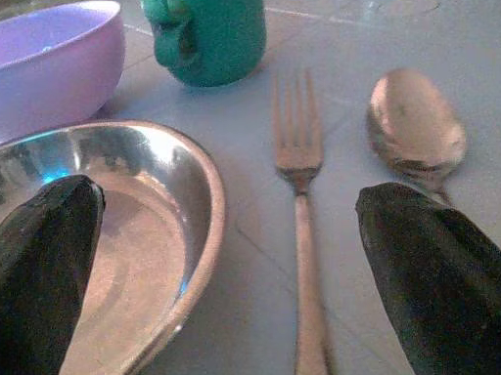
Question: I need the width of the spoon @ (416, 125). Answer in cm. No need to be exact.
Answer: 5 centimetres

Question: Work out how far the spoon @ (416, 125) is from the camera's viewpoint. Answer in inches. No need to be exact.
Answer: 7 inches

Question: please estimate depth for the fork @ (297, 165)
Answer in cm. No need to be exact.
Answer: 18 centimetres

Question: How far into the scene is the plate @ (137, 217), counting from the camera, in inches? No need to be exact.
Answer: 7 inches

